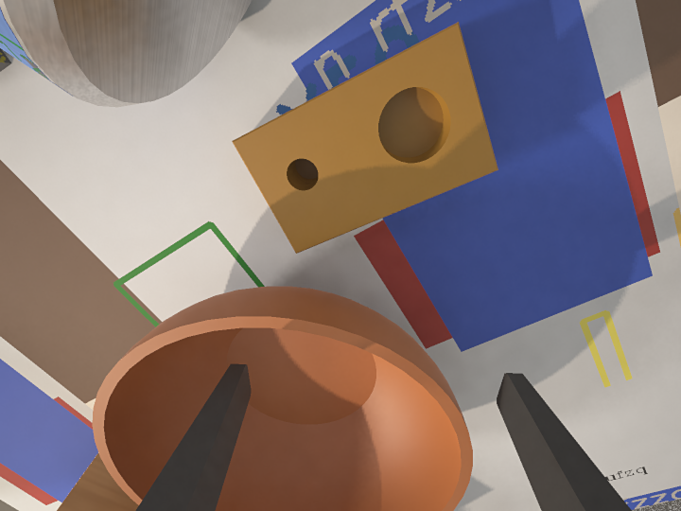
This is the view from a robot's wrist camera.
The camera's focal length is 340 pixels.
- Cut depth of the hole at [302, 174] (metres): 0.017 m
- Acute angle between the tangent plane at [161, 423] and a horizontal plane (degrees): 64°
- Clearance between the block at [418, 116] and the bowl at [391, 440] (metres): 0.012 m
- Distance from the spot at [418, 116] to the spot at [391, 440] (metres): 0.151 m
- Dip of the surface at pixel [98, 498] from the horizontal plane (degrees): 90°
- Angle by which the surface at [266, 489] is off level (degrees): 64°
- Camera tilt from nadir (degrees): 26°
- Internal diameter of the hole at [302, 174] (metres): 0.011 m
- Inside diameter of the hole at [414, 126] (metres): 0.022 m
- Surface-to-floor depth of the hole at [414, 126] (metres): 0.010 m
